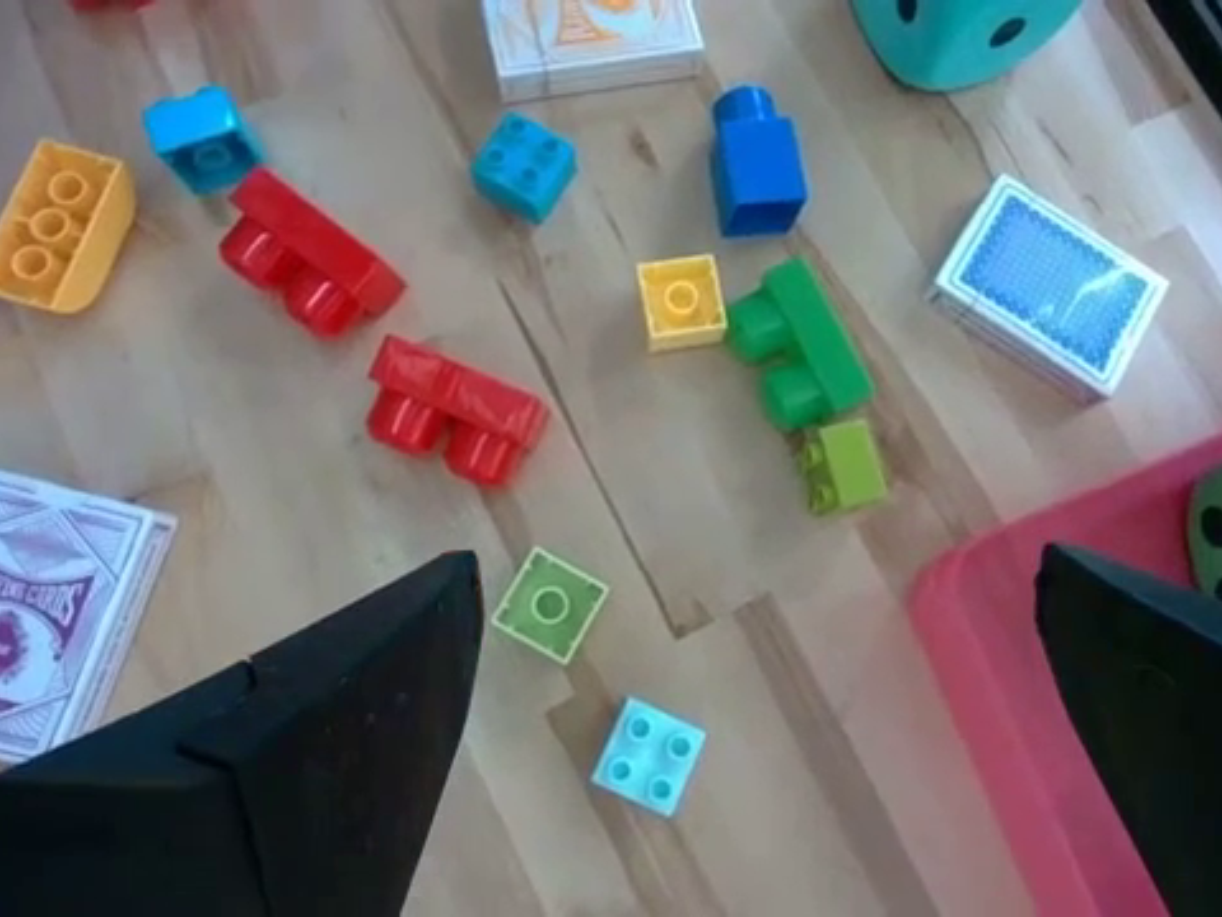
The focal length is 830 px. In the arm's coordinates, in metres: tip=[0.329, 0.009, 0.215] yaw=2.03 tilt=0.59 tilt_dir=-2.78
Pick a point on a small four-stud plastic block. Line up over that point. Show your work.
Small four-stud plastic block: pixel (650, 752)
Spot straight below the gripper: (692, 629)
Gap right in the picture ≈ -0.016 m
Gap up in the picture ≈ -0.044 m
Picture right, in the arm's axes = (cos(yaw), sin(yaw)) = (cos(2.03), sin(2.03)) = (-0.443, 0.896)
Picture up, in the arm's axes = (-sin(yaw), cos(yaw)) = (-0.896, -0.443)
Move = gap right × picture right + gap up × picture up = -0.016 × (-0.443, 0.896) + (-0.044) × (-0.896, -0.443) = (0.047, 0.005) m
New position = tip + move = (0.329, 0.009) + (0.047, 0.005) = (0.376, 0.014) m
Length of the move = √(0.047² + 0.005²) = 0.047 m
Lined up to begin with (within 0.02 m)? 0.047 ≥ 0.02, so no
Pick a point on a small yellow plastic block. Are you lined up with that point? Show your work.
Small yellow plastic block: pixel (47, 263)
Spot straight below the gripper: (692, 629)
Gap right in the picture ≈ -0.249 m
Gap up in the picture ≈ 0.135 m
Picture right, in the arm's axes = (cos(yaw), sin(yaw)) = (cos(2.03), sin(2.03)) = (-0.443, 0.896)
Picture up, in the arm's axes = (-sin(yaw), cos(yaw)) = (-0.896, -0.443)
Move = gap right × picture right + gap up × picture up = -0.249 × (-0.443, 0.896) + 0.135 × (-0.896, -0.443) = (-0.011, -0.283) m
New position = tip + move = (0.329, 0.009) + (-0.011, -0.283) = (0.318, -0.274) m
Length of the move = √((-0.011)² + (-0.283)²) = 0.283 m
Lined up (within 0.02 m)? 0.283 ≥ 0.02, so no
